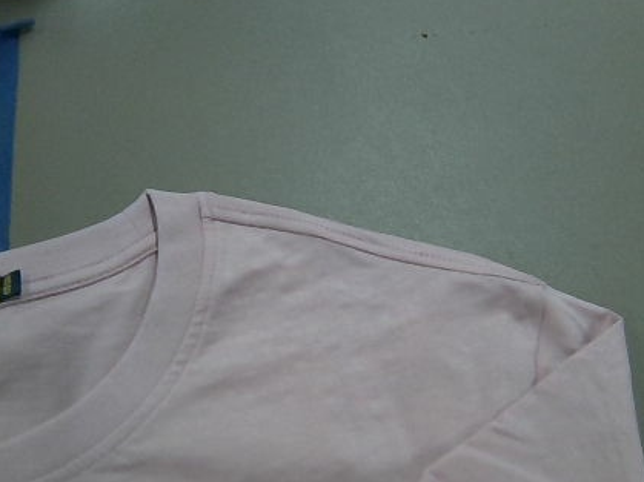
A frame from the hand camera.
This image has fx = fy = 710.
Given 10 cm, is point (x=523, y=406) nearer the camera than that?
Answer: No
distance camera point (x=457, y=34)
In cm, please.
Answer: 33.9 cm
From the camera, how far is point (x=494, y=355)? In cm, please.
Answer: 25.1 cm
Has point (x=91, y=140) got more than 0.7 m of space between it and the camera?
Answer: No
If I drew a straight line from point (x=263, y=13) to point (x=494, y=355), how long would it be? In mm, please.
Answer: 194 mm
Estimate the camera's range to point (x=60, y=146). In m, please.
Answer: 0.292 m
